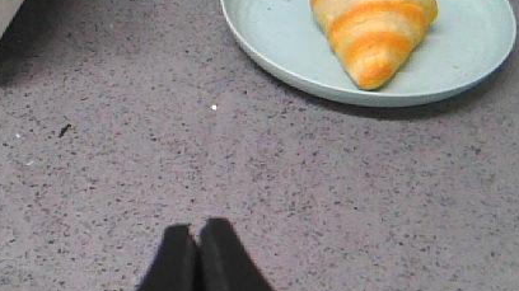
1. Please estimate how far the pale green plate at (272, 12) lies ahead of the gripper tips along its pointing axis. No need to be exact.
Approx. 14 inches
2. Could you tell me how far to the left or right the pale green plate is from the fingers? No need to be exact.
2 inches right
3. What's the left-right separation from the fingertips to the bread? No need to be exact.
5 inches right
